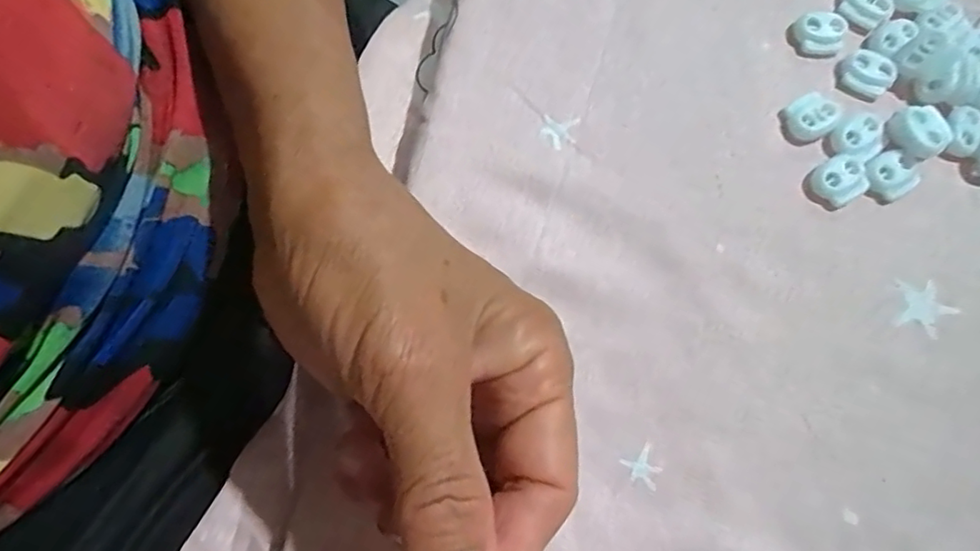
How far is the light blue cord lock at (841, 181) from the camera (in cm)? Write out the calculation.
Endpoints: (812, 195), (863, 161)
Actual size: about 2.4 cm
Size in pixels = sqrt((863 - 812)^2 + (195 - 161)^2) = 61 px
Focal length: about 570 px
Distance from the camera = focal length * actual size / size in pixels = 570 * 2.4 / 61 = 22.4 cm
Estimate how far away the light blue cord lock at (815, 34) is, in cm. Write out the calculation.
Endpoints: (789, 31), (847, 31)
Actual size: about 2.5 cm
Size in pixels = 847 - 789 = 58 px
Distance from the camera = focal length * actual size / size in pixels = 570 * 2.5 / 58 = 24.6 cm
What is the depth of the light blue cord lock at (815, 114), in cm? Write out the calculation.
Endpoints: (788, 136), (838, 103)
Actual size: about 2.5 cm
Size in pixels = sqrt((838 - 788)^2 + (136 - 103)^2) = 60 px
Distance from the camera = focal length * actual size / size in pixels = 570 * 2.5 / 60 = 23.8 cm
